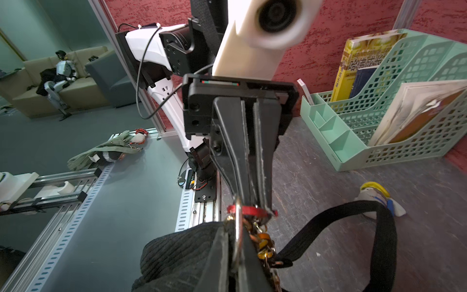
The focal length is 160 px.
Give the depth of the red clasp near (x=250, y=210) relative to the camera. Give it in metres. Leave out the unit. 0.093
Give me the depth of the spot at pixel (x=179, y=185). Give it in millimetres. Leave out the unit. 581
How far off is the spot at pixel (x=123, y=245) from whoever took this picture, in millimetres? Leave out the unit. 466
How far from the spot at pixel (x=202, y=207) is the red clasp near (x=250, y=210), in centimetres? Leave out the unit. 46.0
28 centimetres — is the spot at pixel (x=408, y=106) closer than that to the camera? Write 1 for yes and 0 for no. 0
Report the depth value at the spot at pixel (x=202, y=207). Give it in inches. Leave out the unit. 20.3
